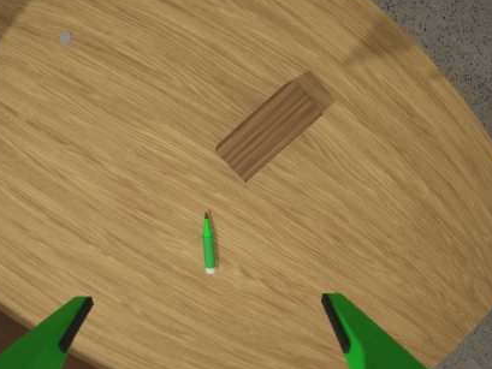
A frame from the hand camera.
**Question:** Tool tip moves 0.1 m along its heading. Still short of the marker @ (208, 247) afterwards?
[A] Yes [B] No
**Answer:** [A]

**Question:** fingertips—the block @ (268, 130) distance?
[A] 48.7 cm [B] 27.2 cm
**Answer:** [B]

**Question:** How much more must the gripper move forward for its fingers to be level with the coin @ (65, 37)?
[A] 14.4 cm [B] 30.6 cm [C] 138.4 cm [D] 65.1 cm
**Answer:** [B]

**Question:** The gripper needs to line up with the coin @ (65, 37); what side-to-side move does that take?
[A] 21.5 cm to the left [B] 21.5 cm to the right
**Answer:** [A]

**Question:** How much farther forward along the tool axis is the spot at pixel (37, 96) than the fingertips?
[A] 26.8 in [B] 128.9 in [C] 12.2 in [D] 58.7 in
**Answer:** [C]

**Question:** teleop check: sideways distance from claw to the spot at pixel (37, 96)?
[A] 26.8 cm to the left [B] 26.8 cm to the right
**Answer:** [A]

